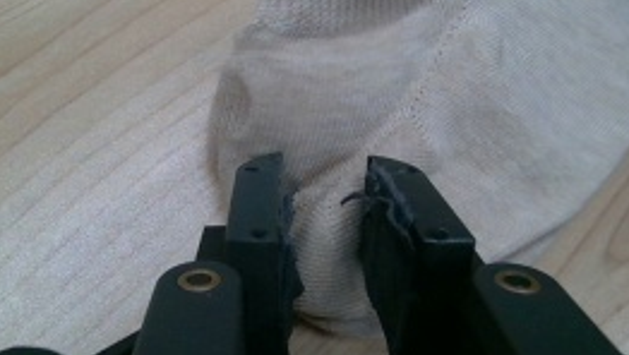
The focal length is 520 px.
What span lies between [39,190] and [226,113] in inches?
1.72

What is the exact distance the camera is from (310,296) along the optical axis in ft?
0.303

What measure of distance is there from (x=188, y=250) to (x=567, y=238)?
0.278 feet

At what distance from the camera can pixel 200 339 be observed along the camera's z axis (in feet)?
0.194

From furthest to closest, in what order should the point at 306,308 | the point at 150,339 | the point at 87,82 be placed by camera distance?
the point at 87,82
the point at 306,308
the point at 150,339

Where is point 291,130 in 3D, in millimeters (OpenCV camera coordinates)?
(-4, -9, 97)

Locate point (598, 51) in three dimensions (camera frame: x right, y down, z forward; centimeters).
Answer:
(7.2, -3.2, 14.0)

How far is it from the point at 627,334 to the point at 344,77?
8.9cm

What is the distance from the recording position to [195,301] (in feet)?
0.214

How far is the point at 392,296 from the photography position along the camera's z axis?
8.0 centimetres

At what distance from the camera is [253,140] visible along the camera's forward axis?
0.096 meters

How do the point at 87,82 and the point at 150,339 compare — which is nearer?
the point at 150,339

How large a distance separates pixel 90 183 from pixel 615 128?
0.122 metres

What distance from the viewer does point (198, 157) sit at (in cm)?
11.5

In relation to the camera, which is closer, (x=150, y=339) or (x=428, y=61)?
(x=150, y=339)

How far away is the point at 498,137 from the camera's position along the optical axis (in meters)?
0.115

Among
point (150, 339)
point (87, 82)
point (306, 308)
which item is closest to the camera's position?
point (150, 339)

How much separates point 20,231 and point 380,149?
7.4 centimetres

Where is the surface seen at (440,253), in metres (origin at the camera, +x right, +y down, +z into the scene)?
(0.017, 0.010, 0.072)

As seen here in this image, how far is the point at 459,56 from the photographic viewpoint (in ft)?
0.381

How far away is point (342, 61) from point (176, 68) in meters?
0.043

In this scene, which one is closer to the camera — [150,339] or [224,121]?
[150,339]

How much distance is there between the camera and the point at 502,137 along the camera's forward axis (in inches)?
4.52
